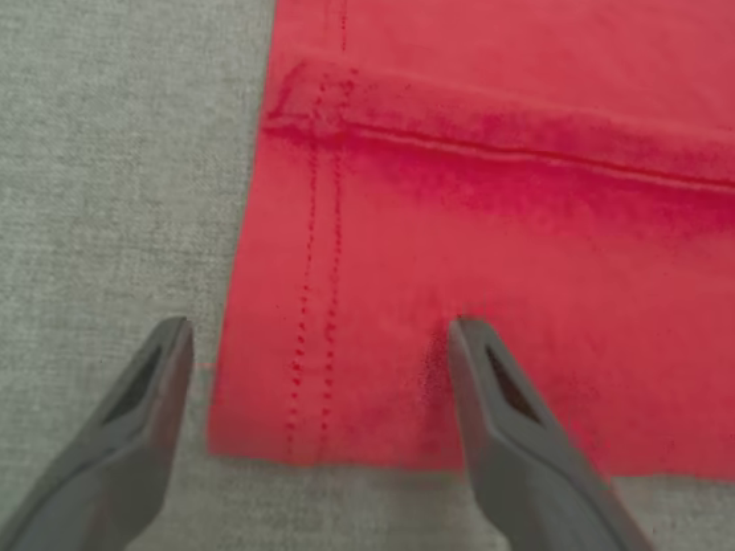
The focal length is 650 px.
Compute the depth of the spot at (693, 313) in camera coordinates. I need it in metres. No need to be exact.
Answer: 0.12m
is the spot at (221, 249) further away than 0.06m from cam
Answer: yes
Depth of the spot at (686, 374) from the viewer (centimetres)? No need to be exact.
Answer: 11cm
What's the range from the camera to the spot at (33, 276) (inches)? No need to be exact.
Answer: 4in
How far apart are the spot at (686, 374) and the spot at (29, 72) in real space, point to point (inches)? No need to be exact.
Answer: 6in
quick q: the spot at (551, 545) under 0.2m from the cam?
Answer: yes
